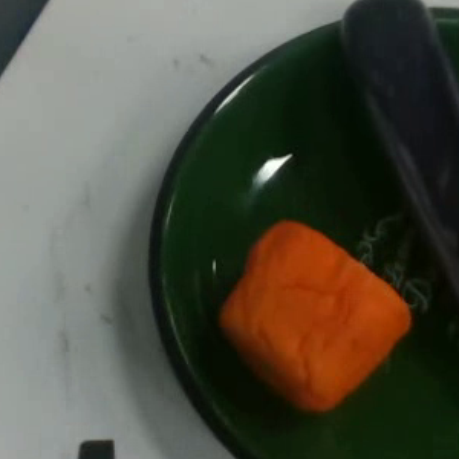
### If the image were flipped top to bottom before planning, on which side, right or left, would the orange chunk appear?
right

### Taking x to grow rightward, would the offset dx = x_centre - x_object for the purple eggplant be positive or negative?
negative

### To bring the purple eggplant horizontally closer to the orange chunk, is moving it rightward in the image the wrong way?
yes

